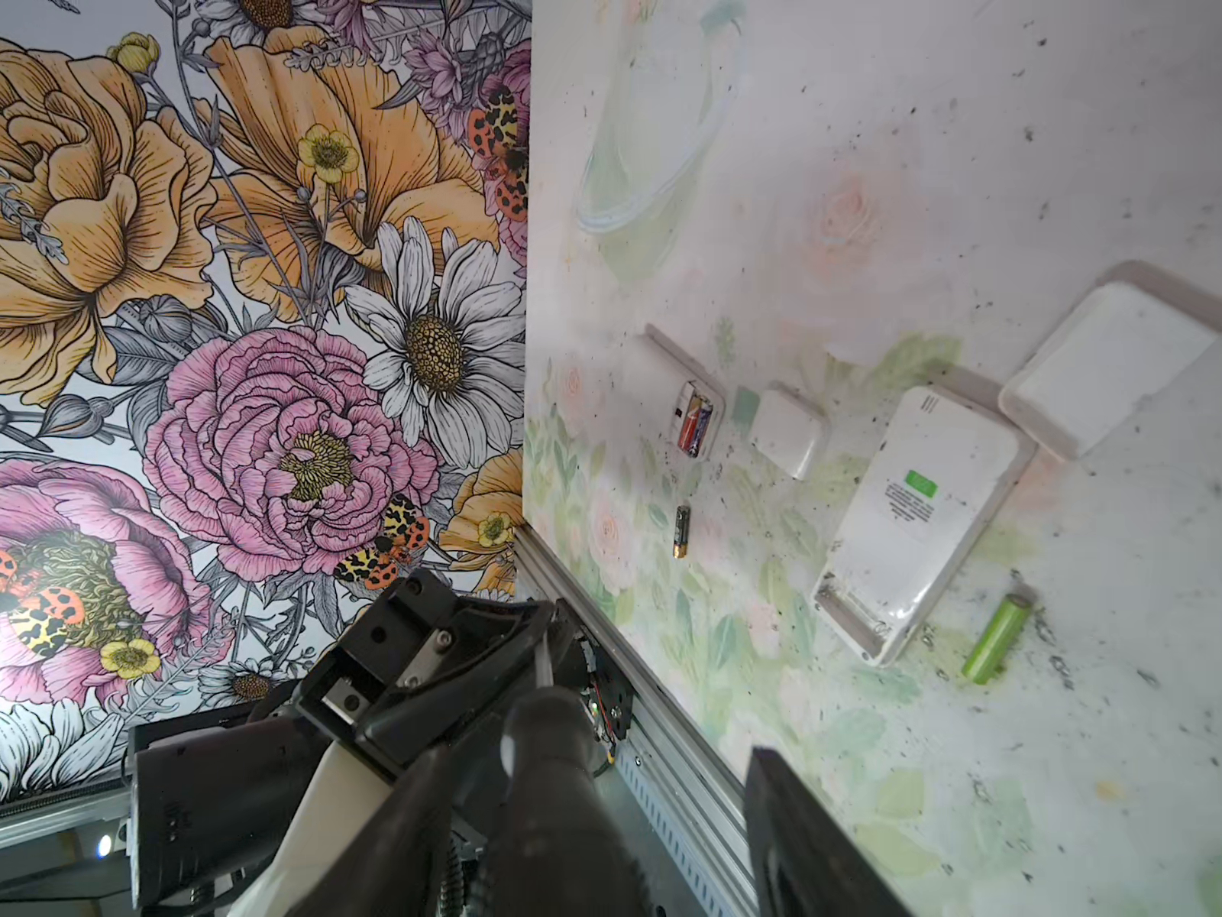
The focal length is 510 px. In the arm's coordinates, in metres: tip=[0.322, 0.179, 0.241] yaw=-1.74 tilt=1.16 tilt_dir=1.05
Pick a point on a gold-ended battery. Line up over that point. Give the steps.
Gold-ended battery: at (682, 532)
Where the gripper would land: (1140, 588)
Error right in the picture ≈ -0.279 m
Error up in the picture ≈ -0.040 m (as if seen from straight overhead; perspective puts the point's pixel above the landing spot)
Picture right, in the arm's axes = (cos(yaw), sin(yaw)) = (cos(-1.74), sin(-1.74)) = (-0.168, -0.986)
Picture up, in the arm's axes = (-sin(yaw), cos(yaw)) = (0.986, -0.168)
Move = error right * picture right + error up * picture up = -0.279 * (-0.168, -0.986) + (-0.040) * (0.986, -0.168) = (0.007, 0.282) m
Target = tip + move = (0.322, 0.179) + (0.007, 0.282) = (0.329, 0.461) m
Length of the move = sqrt(0.007^2 + 0.282^2) = 0.282 m
Lined up before the move (within 0.02 m)? 0.282 >= 0.02, so no
